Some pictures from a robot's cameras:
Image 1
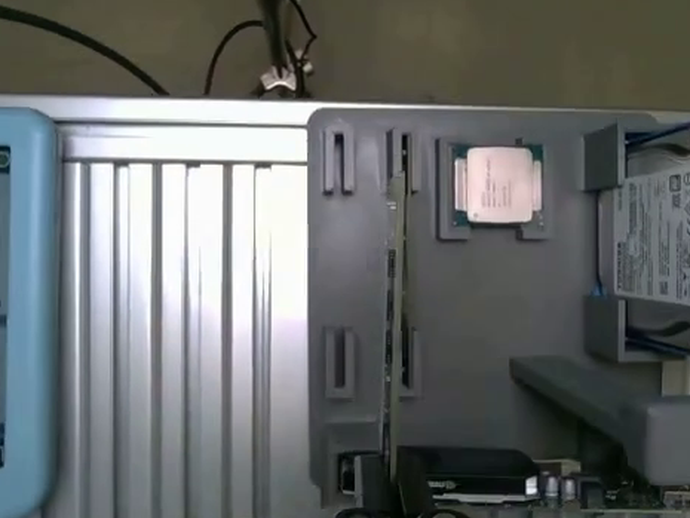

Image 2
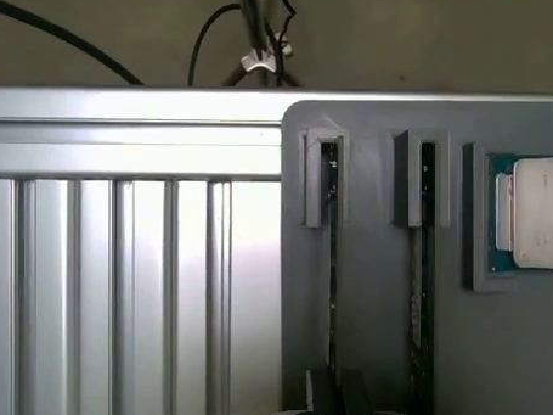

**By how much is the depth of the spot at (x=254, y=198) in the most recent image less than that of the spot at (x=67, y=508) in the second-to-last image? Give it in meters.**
0.127 meters

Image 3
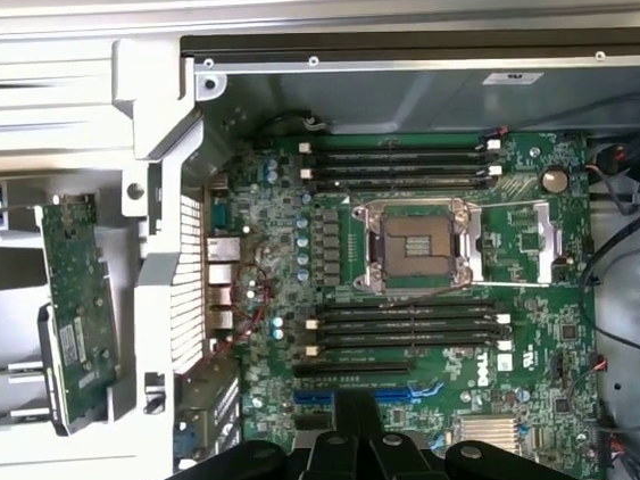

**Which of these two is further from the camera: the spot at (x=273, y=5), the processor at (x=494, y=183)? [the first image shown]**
The spot at (x=273, y=5)

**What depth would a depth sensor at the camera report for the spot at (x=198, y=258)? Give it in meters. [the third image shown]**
Roughly 0.315 meters

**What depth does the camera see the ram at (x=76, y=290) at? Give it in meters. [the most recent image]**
Roughly 0.312 meters

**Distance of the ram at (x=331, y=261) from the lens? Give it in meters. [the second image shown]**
Roughly 0.186 meters

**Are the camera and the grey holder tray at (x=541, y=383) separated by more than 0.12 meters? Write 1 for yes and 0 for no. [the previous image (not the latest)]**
1

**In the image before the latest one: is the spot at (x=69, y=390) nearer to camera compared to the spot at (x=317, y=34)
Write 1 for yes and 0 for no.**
1

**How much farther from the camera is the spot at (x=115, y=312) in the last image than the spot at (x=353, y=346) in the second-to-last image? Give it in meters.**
0.181 meters

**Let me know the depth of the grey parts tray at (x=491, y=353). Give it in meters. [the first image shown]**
Roughly 0.338 meters

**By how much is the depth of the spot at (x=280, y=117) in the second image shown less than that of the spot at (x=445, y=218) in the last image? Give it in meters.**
0.162 meters

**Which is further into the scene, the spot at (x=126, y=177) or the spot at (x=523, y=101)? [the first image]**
The spot at (x=523, y=101)

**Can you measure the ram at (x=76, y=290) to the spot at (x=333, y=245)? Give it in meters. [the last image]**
Roughly 0.189 meters

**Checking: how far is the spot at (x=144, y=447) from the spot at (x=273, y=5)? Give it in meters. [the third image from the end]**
Roughly 0.409 meters

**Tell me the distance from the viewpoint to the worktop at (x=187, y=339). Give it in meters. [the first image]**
Roughly 0.334 meters

